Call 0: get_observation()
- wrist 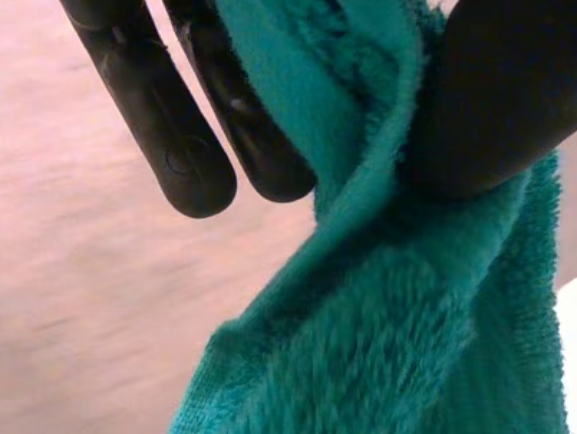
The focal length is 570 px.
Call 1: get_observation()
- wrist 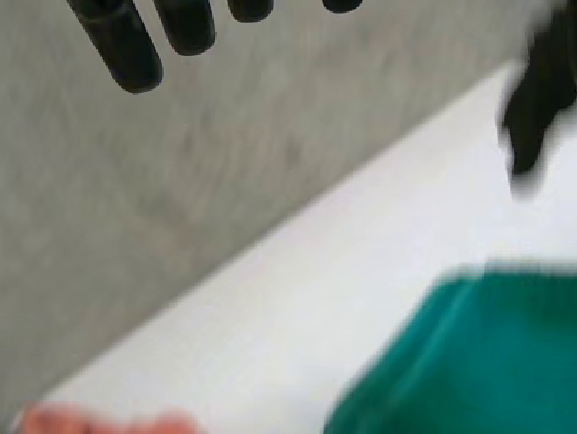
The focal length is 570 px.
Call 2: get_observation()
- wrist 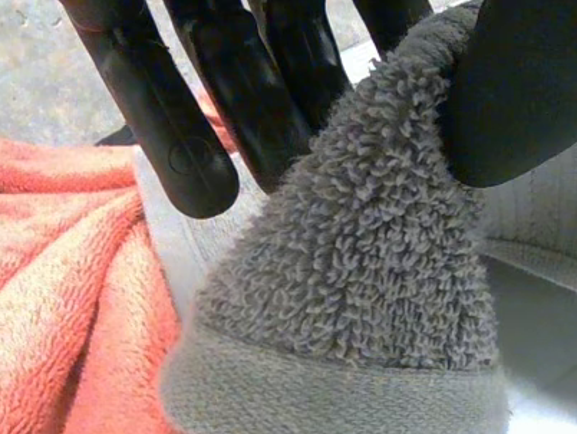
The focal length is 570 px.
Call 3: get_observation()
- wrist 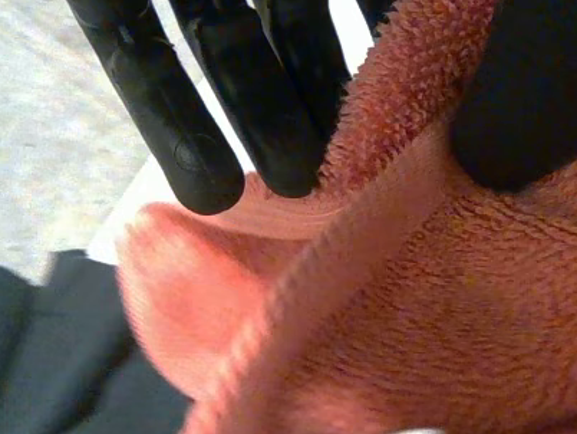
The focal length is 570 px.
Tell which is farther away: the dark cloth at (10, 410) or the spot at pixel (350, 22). The spot at pixel (350, 22)
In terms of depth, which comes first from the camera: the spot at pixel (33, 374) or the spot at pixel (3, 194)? The spot at pixel (33, 374)
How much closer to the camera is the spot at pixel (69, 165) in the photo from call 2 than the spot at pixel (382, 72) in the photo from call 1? 44.6 cm
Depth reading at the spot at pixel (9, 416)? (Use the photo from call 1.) 61.9 cm
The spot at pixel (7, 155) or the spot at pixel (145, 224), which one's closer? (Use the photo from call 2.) The spot at pixel (145, 224)
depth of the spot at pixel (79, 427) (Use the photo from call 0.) 58.7 cm
